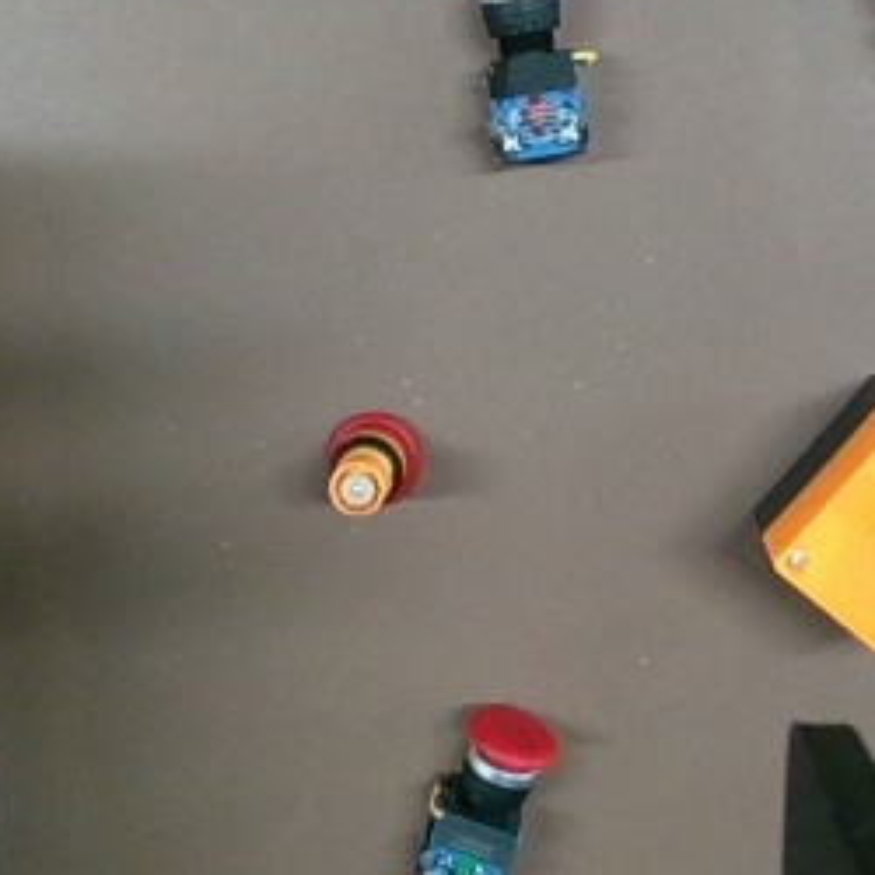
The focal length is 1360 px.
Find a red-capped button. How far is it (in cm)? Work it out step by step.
Position in the image: (509, 736)
Edges: (469, 718), (553, 760)
Size in the image = sqrt((553 - 469)^2 + (760 - 718)^2) = 94 px
True size ≈ 3.7 cm
Distance = focal length * true size / size in the image = 1360 * 3.7 / 94 = 53.5 cm
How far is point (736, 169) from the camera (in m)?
0.521
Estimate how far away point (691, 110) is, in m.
0.519
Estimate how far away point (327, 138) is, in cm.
52.8
